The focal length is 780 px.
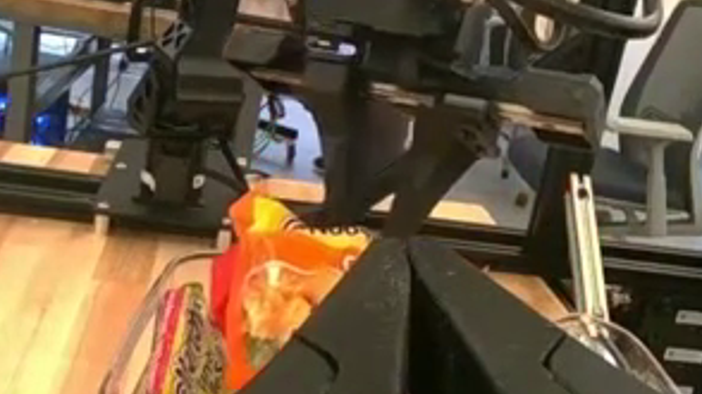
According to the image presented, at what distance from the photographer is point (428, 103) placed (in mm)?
354

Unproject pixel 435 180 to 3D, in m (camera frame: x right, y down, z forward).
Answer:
(0.040, -0.008, 0.365)

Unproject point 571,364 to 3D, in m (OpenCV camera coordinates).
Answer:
(0.020, 0.015, 0.070)

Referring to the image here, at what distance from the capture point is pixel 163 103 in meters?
0.653

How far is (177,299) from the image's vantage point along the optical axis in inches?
14.60

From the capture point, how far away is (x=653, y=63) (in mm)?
2417

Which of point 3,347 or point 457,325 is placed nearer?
point 457,325

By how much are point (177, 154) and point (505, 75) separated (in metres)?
0.397

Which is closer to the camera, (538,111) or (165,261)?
(538,111)

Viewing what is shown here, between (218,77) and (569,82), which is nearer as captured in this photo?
(569,82)

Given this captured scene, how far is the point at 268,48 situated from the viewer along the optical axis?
394 mm

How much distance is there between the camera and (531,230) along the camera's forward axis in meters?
0.760

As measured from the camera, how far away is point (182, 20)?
0.637m

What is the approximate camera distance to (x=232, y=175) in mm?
733

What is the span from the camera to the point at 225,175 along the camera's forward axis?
2.393ft

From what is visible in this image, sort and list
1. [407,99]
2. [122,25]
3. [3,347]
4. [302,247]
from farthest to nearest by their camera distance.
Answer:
[122,25], [3,347], [407,99], [302,247]

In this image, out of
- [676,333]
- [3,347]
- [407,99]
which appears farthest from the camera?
[676,333]

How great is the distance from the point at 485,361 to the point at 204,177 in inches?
25.89

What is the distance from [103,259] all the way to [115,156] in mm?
160

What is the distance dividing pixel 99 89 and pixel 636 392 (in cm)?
307.3

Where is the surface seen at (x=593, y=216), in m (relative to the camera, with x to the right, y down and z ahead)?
(0.223, 0.016, 0.717)

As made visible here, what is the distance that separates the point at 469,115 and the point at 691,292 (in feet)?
1.761

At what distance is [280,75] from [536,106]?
12.7 cm
